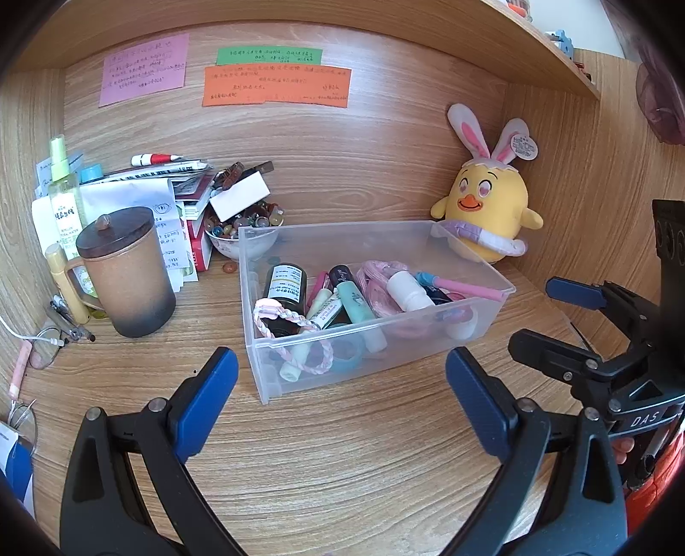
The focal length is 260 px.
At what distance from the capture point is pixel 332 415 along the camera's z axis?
0.189 m

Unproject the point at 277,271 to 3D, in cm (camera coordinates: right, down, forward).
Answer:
(-6.2, -0.5, 24.4)

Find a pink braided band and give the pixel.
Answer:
(277, 312)

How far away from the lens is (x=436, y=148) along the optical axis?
16.09 inches

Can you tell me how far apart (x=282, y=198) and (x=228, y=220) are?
0.347 ft

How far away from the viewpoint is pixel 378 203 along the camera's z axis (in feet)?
1.455

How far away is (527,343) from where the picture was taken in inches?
4.21

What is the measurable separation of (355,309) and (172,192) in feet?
0.719

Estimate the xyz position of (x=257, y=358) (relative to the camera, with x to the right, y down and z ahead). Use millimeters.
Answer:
(-53, 50, 151)

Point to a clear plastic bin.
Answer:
(467, 246)

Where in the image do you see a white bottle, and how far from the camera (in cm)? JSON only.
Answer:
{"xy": [409, 291], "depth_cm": 24.0}

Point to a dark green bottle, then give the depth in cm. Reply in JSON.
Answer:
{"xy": [286, 285], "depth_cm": 23.1}

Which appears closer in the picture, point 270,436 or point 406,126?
point 270,436

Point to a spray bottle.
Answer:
[64, 205]

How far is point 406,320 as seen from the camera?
0.186 metres

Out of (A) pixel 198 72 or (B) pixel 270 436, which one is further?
(A) pixel 198 72

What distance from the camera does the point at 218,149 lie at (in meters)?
0.315

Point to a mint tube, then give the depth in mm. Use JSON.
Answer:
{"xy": [358, 306], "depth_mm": 239}

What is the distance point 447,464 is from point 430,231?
0.293 meters

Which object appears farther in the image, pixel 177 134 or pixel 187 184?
pixel 177 134

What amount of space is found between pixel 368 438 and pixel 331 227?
22.2 cm

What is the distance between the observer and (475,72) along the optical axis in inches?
12.78

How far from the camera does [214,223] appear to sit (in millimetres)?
303
